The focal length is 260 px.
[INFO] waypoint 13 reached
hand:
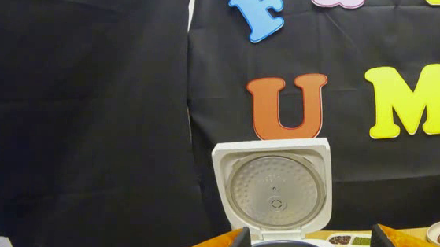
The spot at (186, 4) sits 1063 millimeters from the camera.
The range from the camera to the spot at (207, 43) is 1077 millimeters.
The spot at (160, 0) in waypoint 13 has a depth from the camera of 965 millimeters.
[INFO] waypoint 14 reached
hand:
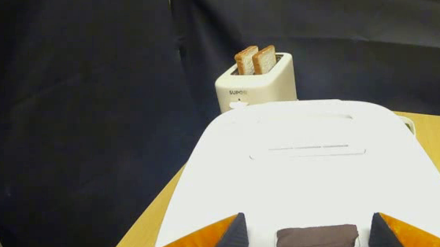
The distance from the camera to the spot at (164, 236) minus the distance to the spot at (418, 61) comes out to -312 millimeters.
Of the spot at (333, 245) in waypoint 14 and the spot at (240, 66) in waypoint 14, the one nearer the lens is the spot at (333, 245) in waypoint 14.
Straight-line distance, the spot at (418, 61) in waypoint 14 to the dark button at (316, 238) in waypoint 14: 630 millimeters.
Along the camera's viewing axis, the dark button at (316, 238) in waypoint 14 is 142 millimeters out.
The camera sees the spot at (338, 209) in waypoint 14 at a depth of 160 millimeters.
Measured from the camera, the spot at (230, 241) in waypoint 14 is 128 millimeters away.
